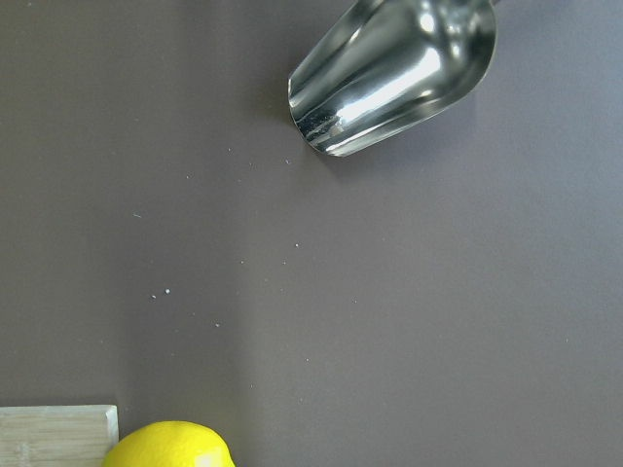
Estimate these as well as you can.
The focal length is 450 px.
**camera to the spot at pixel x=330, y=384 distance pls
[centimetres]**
34.6cm

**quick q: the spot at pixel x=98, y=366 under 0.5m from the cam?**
Yes

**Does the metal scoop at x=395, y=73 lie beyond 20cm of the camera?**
Yes

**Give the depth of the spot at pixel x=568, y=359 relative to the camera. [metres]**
0.349m

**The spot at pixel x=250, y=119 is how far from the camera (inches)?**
13.3in

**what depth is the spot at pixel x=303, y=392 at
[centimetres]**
34.6cm

